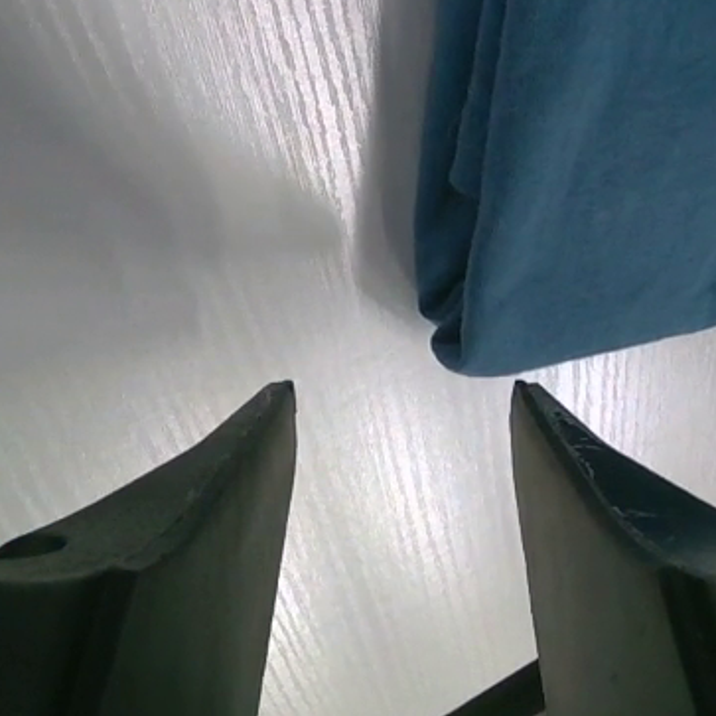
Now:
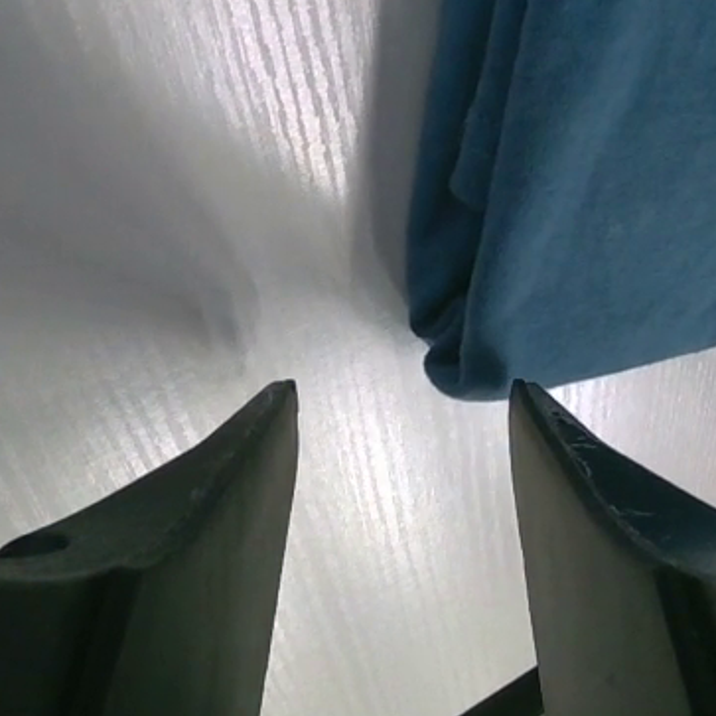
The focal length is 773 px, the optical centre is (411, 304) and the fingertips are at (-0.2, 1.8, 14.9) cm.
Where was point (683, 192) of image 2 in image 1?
[664, 180]
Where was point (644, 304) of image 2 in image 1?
[634, 286]
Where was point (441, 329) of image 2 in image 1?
[447, 311]
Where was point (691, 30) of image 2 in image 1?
[661, 32]
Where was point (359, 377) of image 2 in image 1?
[376, 351]
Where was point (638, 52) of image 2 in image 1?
[609, 53]
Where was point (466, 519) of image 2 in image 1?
[482, 493]
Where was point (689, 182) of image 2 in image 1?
[669, 170]
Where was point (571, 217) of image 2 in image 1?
[557, 205]
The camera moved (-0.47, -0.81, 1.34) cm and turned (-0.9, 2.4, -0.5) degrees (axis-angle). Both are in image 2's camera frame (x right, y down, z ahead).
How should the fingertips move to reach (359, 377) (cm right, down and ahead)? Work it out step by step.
Same point in image 1: (376, 351)
Lens distortion: small
Corrected for the turn = (376, 351) rotated by (0.9, -2.4, 0.5) degrees = (343, 338)
Disparity in y = 338 - 377 = -39 px
Pixels from centre = 338 - 304 = 34 px
Depth = (focal length * move down - pixels from centre * move ahead) / disparity = (773 * (-0.81) - 34 * 1.34) / (-39) = (-626.13 - 45.56) / (-39) = -671.69 / (-39) = 17.2 cm
Right of the camera = (x - centre x) * depth / focal length = (359 - 411) * 17.2 / 773 = -1.2 cm
Down from the camera = (y - centre y) * depth / focal length = (377 - 304) * 17.2 / 773 = 1.6 cm
Offset = (right, down, depth) - fingertips = (-1.2, 1.6, 17.2) - (-0.2, 1.8, 14.9) = (-1.0, -0.2, 2.3) cm
Between the fingers? no
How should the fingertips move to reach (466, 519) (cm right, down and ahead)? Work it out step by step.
Same point in image 1: (482, 493)
Lens distortion: small
Corrected for the turn = (482, 493) rotated by (0.9, -2.4, 0.5) degrees = (448, 480)
Disparity in y = 480 - 519 = -39 px
Pixels from centre = 480 - 304 = 176 px
Depth = (focal length * move down - pixels from centre * move ahead) / disparity = (773 * (-0.81) - 176 * 1.34) / (-39) = (-626.13 - 235.84) / (-39) = -861.97 / (-39) = 22.1 cm
Right of the camera = (x - centre x) * depth / focal length = (466 - 411) * 22.1 / 773 = 1.6 cm
Down from the camera = (y - centre y) * depth / focal length = (519 - 304) * 22.1 / 773 = 6.1 cm
Offset = (right, down, depth) - fingertips = (1.6, 6.1, 22.1) - (-0.2, 1.8, 14.9) = (1.8, 4.3, 7.2) cm
Between the fingers? no
